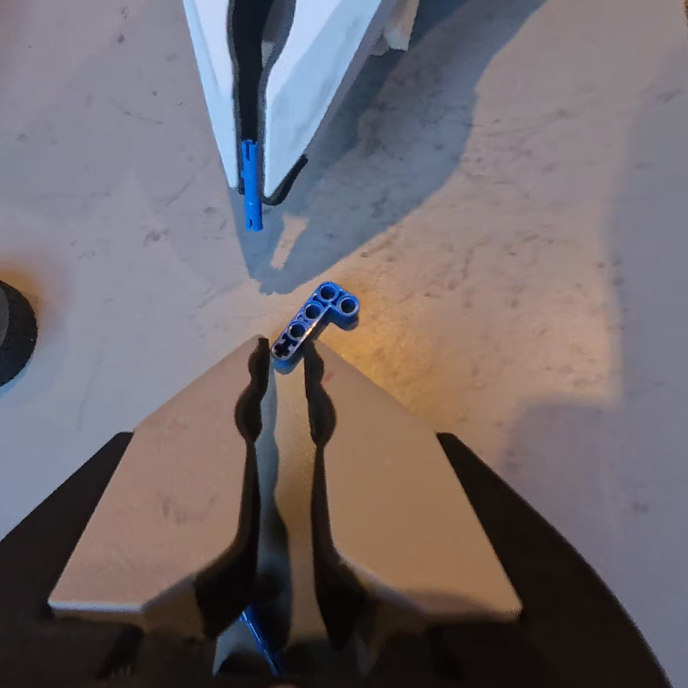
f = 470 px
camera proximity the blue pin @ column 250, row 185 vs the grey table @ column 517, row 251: the blue pin
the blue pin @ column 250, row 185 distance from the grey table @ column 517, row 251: 9 cm
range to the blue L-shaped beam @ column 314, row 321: 15 cm
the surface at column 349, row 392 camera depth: 11 cm
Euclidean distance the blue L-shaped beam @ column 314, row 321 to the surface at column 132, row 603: 10 cm
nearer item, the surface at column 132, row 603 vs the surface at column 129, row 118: the surface at column 132, row 603
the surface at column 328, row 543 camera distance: 7 cm
